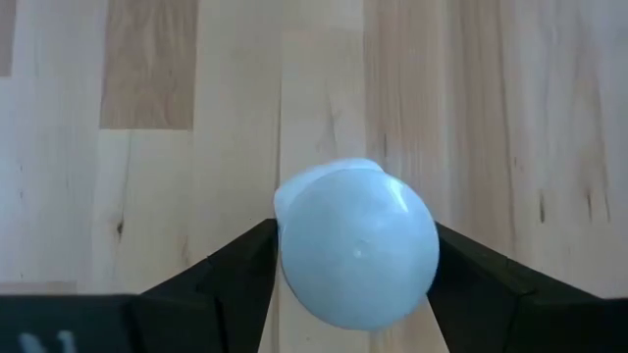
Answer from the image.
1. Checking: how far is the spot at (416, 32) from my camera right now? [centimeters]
About 17.2 centimeters.
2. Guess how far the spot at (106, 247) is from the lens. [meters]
The camera is 0.152 meters from the spot at (106, 247).
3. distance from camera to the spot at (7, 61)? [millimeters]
Roughly 158 millimeters.
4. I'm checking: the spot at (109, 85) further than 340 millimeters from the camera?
no
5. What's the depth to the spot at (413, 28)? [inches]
6.8 inches or so.
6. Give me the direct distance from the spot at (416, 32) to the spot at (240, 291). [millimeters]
Looks like 162 millimeters.
